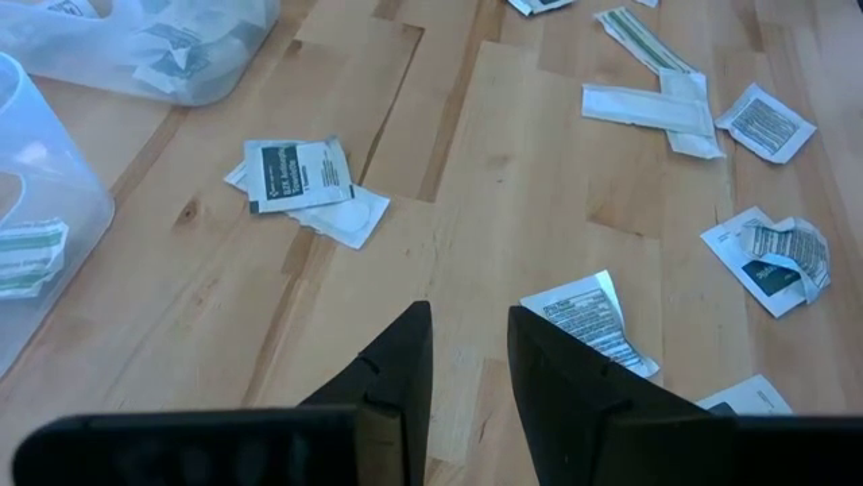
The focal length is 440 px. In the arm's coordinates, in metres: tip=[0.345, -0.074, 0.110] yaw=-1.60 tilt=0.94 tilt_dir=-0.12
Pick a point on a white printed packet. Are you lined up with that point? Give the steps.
White printed packet: at (762, 123)
Spot straight below the gripper: (429, 415)
Offset right in the picture: about 0.227 m
Offset up in the picture: about 0.193 m
Picture right, in the arm's axes = (cos(yaw), sin(yaw)) = (cos(-1.60), sin(-1.60)) = (-0.029, -1.000)
Picture up, in the arm's axes = (-sin(yaw), cos(yaw)) = (1.000, -0.029)
Move = offset right * picture right + offset up * picture up = 0.227 * (-0.029, -1.000) + 0.193 * (1.000, -0.029) = (0.186, -0.233) m
New position = tip + move = (0.345, -0.074) + (0.186, -0.233) = (0.531, -0.307) m
Distance to move = sqrt(0.186^2 + (-0.233)^2) = 0.298 m
Lined up (within 0.02 m)? 0.298 >= 0.02, so no
